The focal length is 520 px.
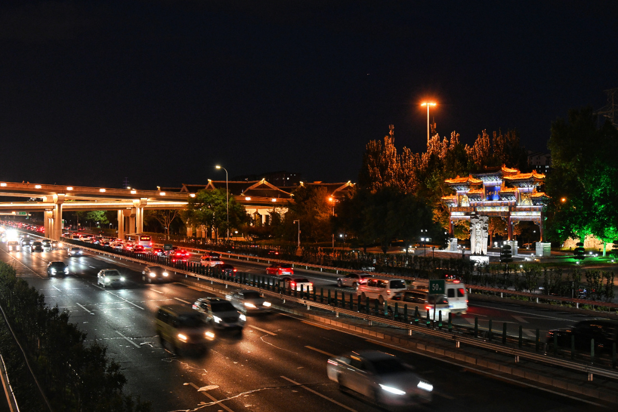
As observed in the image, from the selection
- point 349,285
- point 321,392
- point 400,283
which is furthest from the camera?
point 349,285

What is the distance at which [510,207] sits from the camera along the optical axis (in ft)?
187

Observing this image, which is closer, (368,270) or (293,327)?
(293,327)

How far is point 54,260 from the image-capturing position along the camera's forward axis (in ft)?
196

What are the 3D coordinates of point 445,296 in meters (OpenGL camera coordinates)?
(6.21, -4.10, -23.45)

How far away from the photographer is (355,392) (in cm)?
1293

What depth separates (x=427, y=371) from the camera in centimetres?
1512

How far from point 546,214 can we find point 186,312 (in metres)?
49.2

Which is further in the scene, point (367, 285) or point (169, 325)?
point (367, 285)

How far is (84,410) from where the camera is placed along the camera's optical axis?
9.98m

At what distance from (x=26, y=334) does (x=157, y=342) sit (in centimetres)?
438

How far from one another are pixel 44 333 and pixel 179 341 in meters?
4.25

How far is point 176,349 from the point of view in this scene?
17766 mm

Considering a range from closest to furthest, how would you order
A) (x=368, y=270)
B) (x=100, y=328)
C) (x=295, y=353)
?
1. (x=295, y=353)
2. (x=100, y=328)
3. (x=368, y=270)

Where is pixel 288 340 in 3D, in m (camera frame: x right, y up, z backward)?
(-0.78, -5.09, -19.61)

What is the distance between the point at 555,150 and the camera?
58.4m

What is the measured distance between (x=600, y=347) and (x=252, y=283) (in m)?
20.9

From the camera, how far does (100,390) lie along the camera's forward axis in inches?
410

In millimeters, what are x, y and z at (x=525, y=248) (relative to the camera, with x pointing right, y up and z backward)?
(30503, -5985, -72812)

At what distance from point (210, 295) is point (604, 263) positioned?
36712 mm

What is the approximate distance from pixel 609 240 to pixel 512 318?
34692 millimetres

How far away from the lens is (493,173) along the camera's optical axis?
57.9 metres

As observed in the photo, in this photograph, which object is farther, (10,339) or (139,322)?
(139,322)
